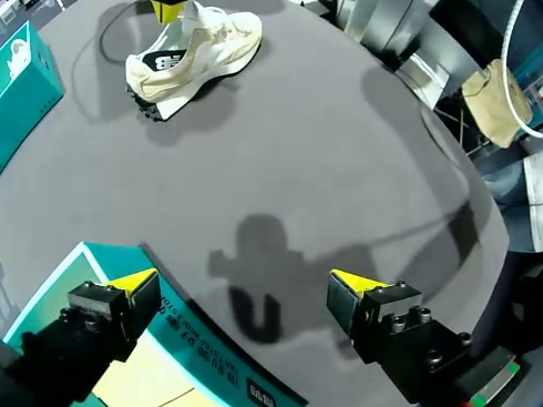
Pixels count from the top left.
| point (202, 314) z-depth | 12 in |
| farther object (the sneaker seen at (200, 49) | point (62, 265)) | the sneaker seen at (200, 49) |
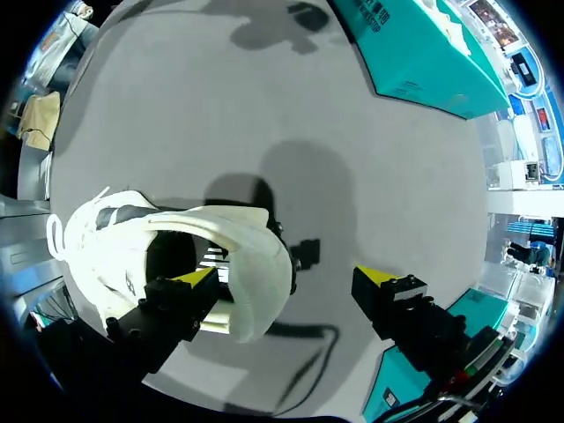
| point (348, 191) z-depth | 8 in |
